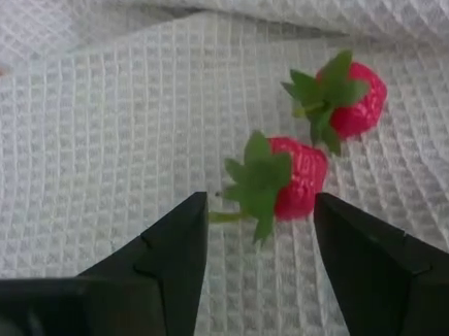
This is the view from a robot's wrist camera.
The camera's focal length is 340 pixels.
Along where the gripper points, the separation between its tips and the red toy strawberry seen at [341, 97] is 3.4 cm.
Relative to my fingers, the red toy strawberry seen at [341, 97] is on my right.
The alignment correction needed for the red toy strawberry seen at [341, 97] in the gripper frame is 3.0 cm to the right and 2.8 cm up.
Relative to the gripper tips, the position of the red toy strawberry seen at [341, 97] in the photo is higher.
